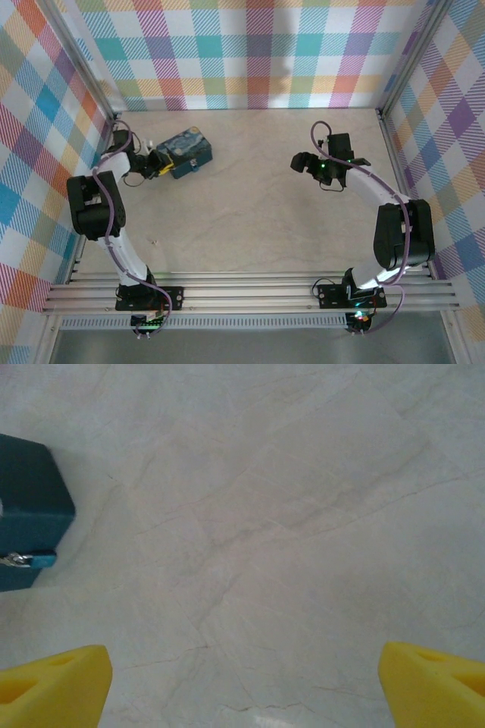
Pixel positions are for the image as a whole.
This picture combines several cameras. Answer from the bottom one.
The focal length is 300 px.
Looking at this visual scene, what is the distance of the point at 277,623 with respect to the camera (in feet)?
0.670

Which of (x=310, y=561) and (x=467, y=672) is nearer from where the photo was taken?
(x=467, y=672)

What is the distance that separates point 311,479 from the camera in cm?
19.1

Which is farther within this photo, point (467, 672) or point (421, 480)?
point (421, 480)

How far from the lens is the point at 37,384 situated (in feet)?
1.315

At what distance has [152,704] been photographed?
275mm

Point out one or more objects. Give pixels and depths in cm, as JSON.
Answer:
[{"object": "padlock", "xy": [15, 559], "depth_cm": 34.5}, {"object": "bare table", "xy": [303, 516], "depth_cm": 19.4}]

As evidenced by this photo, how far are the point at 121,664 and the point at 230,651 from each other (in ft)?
0.463

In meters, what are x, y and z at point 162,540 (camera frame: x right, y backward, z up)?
(-0.068, -0.267, 0.006)

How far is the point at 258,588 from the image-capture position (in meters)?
0.212

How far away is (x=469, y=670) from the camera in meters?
0.071

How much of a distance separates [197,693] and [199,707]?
0.035ft

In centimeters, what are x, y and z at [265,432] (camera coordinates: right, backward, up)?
(1.9, -20.9, 8.0)

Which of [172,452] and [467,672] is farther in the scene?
[172,452]

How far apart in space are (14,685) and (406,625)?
17.1 cm

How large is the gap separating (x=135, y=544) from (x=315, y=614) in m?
0.185

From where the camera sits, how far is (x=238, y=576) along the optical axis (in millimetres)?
222

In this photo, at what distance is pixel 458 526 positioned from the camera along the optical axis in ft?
0.487
